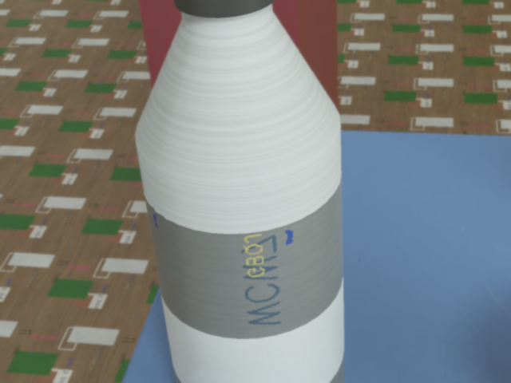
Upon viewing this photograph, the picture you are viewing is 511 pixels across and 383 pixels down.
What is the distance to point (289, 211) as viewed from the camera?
26.6 cm

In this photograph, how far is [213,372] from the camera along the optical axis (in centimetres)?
30.4

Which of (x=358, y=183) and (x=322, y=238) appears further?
(x=358, y=183)

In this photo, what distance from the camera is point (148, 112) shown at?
0.890ft

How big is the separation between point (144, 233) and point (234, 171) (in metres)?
1.534

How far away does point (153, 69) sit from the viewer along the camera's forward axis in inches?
56.81

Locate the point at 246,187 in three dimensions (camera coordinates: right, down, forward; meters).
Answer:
(-0.003, -0.001, 0.257)

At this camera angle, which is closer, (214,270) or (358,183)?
(214,270)

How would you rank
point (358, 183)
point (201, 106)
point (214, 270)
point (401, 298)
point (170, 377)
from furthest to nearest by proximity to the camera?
point (358, 183) > point (401, 298) > point (170, 377) > point (214, 270) > point (201, 106)

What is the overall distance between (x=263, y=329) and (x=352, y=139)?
0.782 feet

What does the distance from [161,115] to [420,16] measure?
7.654 ft

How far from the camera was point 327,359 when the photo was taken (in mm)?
313

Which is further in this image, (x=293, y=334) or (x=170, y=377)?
(x=170, y=377)

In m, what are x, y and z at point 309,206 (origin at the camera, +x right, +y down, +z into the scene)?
(0.016, 0.004, 0.270)

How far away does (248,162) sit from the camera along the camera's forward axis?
255 millimetres

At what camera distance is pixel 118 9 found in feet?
8.794

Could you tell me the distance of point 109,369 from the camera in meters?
1.478

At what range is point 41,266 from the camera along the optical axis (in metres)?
1.709

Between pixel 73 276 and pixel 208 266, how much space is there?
56.94 inches

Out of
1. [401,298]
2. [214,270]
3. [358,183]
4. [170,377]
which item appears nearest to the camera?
[214,270]

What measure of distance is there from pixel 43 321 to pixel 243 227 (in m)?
1.386

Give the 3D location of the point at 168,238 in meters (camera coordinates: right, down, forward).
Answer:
(-0.027, 0.015, 0.280)

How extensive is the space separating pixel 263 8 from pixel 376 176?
24.1cm
